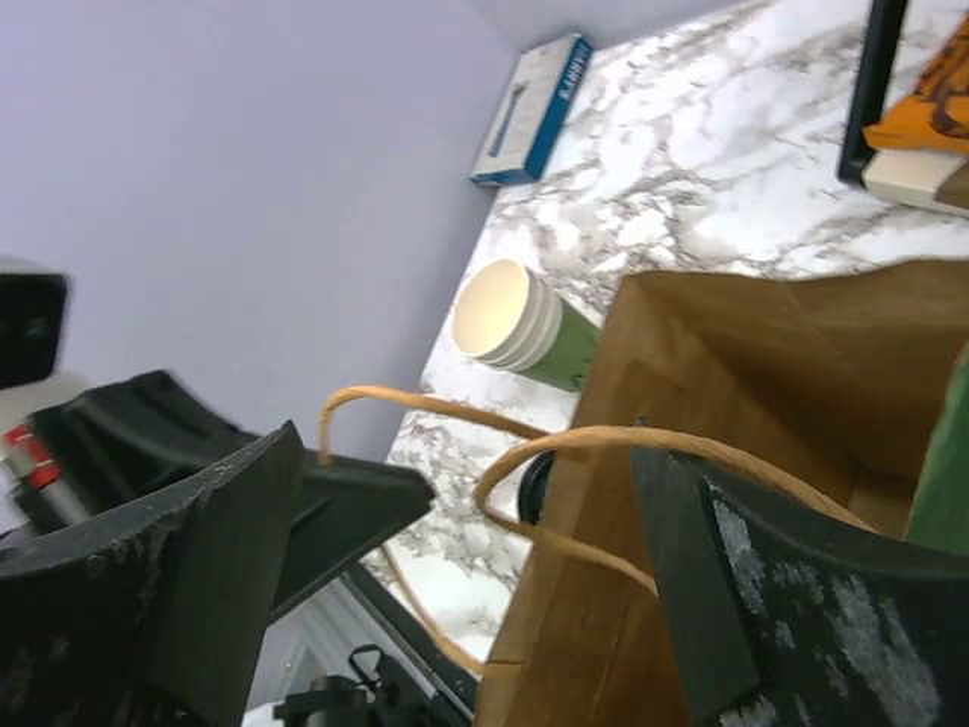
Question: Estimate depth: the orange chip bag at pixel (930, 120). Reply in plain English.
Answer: 14.0 inches or so.

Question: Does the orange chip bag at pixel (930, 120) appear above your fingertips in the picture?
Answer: Yes.

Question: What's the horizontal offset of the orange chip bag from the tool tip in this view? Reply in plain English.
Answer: 10.8 inches right.

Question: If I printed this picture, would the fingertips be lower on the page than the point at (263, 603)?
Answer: No.

